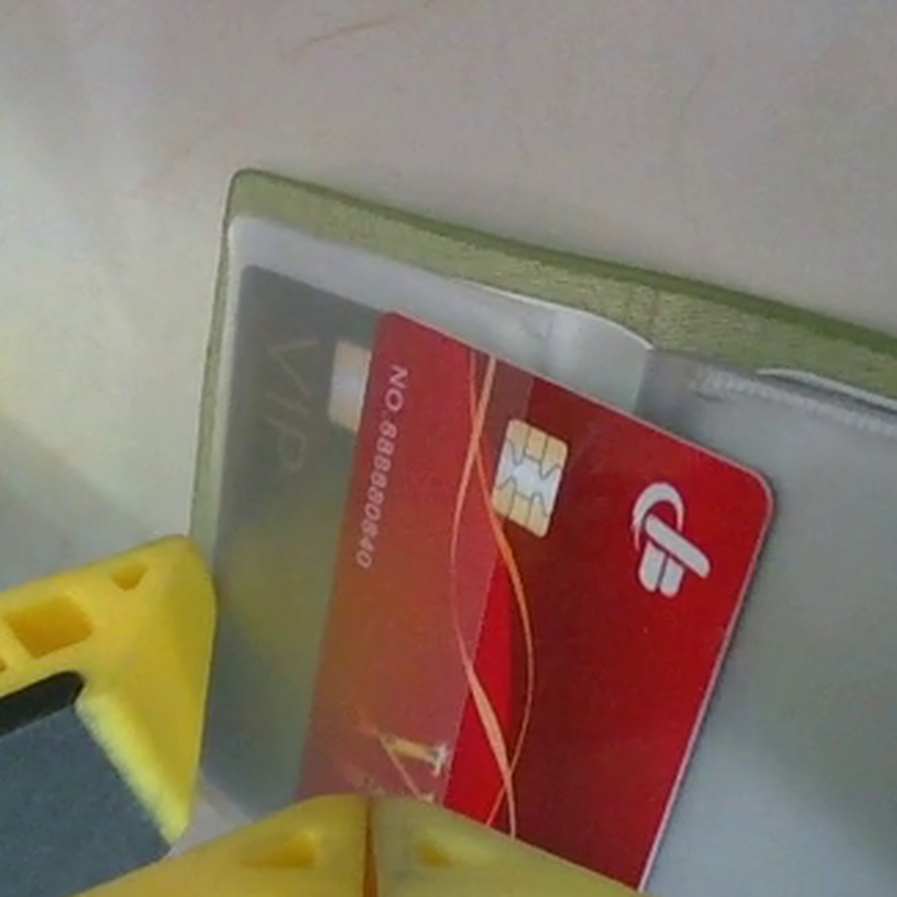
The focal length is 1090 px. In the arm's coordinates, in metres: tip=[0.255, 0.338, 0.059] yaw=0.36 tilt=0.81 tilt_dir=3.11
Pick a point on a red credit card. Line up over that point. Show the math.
Red credit card: pixel (543, 570)
Spot straight below the gripper: (629, 705)
Error right in the image ≈ -0.013 m
Error up in the image ≈ 0.013 m
Image right, in the arm's axes = (cos(yaw), sin(yaw)) = (cos(0.36), sin(0.36)) = (0.936, 0.352)
Image up, in the arm's axes = (-sin(yaw), cos(yaw)) = (-0.352, 0.936)
Move = error right · image right + error up · image up = -0.013 · (0.936, 0.352) + 0.013 · (-0.352, 0.936) = (-0.017, 0.008) m
New position = tip + move = (0.255, 0.338) + (-0.017, 0.008) = (0.238, 0.346) m
Length of the move = √((-0.017)² + 0.008²) = 0.019 m
Lined up before moving (within 0.02 m)? 0.019 < 0.02, so yes
